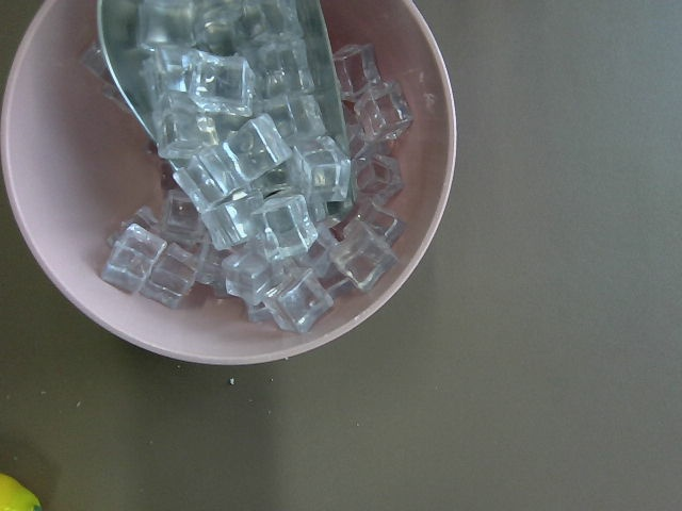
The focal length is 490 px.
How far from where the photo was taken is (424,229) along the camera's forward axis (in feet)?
0.729

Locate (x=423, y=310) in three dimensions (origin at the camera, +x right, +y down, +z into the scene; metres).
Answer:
(0.052, 0.036, 0.315)

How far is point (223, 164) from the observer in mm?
225

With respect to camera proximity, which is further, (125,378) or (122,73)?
(125,378)

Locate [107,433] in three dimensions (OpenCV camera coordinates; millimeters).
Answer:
(-151, 115, 315)

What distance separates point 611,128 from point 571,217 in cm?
6.3

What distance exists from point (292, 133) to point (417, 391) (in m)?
0.183

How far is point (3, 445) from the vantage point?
31.5 cm

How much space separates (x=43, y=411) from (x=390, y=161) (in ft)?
0.885

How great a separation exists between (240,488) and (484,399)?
166 millimetres

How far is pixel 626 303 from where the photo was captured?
0.315m

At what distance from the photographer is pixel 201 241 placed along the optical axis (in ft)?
0.852

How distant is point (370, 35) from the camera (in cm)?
25.4

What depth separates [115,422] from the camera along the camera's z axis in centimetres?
31.5

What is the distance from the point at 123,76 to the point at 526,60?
0.239 metres

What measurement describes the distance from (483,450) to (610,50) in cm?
26.9

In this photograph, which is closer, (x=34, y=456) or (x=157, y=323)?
(x=157, y=323)

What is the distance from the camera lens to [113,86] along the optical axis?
26.1cm

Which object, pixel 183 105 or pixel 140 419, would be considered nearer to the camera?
pixel 183 105

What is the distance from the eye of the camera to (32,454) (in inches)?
12.39

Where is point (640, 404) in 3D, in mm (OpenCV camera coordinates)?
(191, 96, 315)
